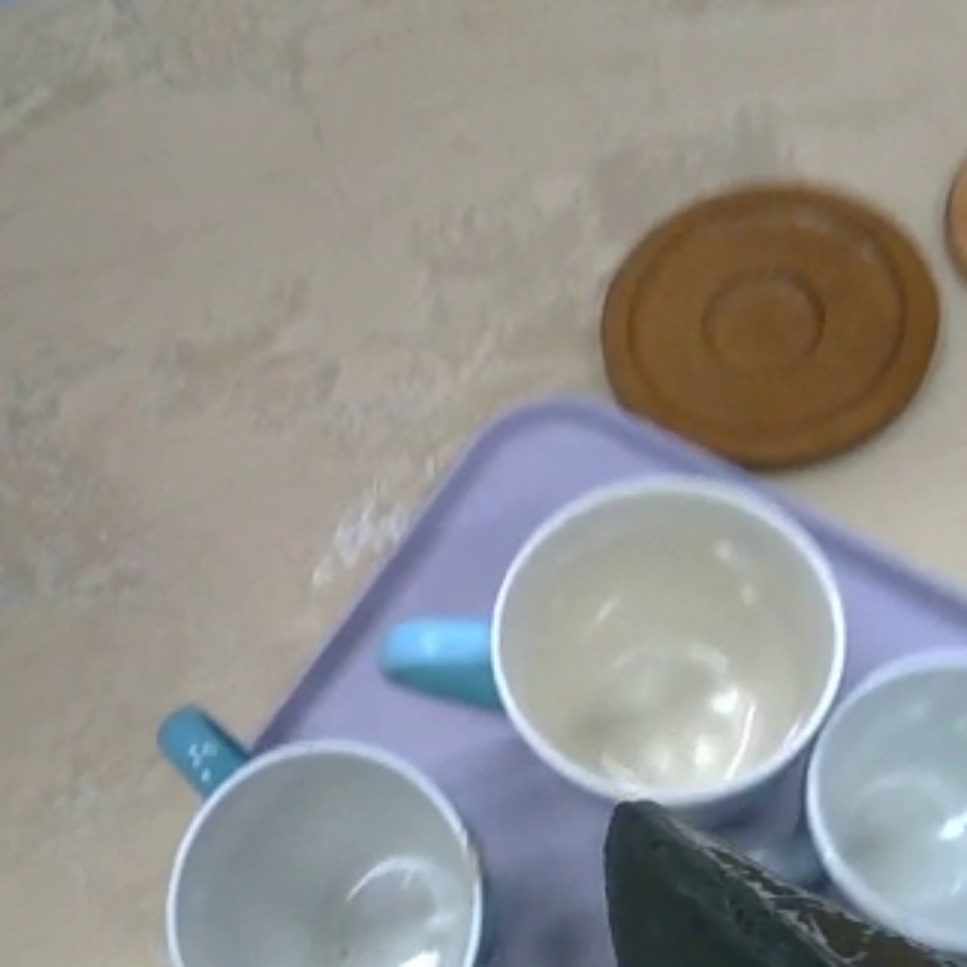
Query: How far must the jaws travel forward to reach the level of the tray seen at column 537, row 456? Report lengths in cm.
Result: 24.8
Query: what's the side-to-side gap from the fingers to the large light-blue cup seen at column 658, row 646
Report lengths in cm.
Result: 11.4 right
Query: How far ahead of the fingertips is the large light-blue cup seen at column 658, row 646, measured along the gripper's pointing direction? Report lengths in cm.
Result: 15.6
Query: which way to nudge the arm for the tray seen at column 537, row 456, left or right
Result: right
